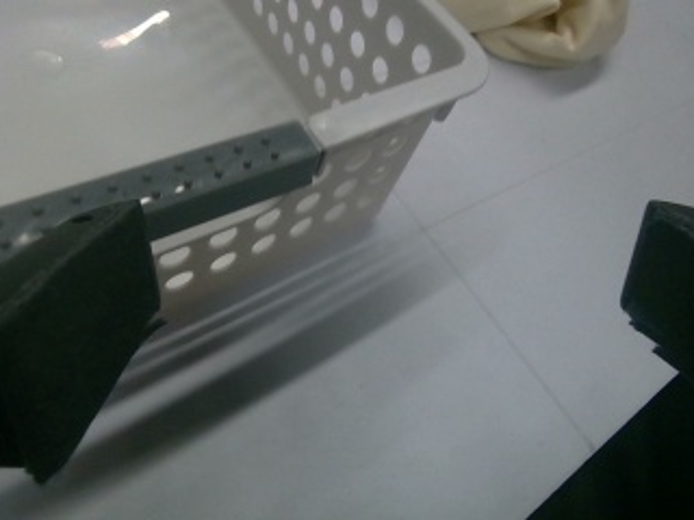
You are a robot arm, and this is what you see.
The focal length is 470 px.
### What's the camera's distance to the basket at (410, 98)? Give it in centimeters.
11.9 centimeters from the camera.

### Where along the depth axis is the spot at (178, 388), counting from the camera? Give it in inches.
Roughly 6.0 inches.

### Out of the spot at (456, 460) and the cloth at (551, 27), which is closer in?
The spot at (456, 460) is nearer.

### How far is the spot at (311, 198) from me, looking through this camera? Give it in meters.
Around 0.150 meters.

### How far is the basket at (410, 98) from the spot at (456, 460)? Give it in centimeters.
11.8 centimeters or so.

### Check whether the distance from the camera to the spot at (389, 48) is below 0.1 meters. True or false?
false

